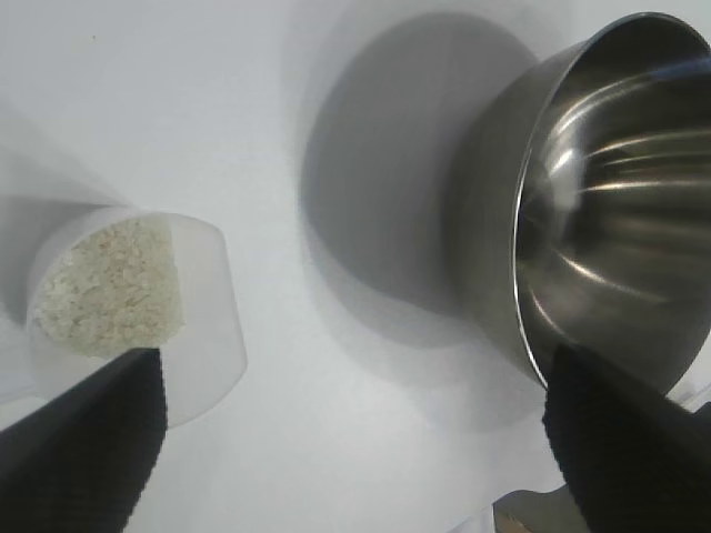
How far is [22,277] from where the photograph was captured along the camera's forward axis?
0.237m

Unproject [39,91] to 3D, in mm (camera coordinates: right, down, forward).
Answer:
(-129, -64, 230)

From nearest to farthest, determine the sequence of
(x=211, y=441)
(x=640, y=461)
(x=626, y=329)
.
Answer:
(x=640, y=461)
(x=211, y=441)
(x=626, y=329)

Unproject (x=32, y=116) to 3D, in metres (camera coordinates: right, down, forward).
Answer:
(-0.131, -0.054, 0.230)

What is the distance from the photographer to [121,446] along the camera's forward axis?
0.104m

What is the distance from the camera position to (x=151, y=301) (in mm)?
246

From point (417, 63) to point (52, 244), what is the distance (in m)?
0.210

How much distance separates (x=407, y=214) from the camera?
34.2 centimetres

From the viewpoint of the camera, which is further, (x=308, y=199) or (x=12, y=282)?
(x=308, y=199)

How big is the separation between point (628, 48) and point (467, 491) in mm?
304

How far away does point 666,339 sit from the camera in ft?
1.122

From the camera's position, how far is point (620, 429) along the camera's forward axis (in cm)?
9.6

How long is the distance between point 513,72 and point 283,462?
0.899 feet

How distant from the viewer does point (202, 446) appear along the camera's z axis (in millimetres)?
293

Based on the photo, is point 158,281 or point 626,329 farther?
point 626,329

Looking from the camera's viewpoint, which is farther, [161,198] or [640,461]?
[161,198]

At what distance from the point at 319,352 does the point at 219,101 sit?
145mm

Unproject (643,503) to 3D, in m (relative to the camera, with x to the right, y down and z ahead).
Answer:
(0.043, 0.039, 0.089)

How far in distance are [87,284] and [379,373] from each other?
0.593ft

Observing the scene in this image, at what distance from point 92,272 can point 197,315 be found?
62 millimetres

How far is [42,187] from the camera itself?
0.774 feet

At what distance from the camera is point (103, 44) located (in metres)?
0.241

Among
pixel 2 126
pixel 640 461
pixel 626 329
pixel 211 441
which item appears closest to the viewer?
pixel 640 461
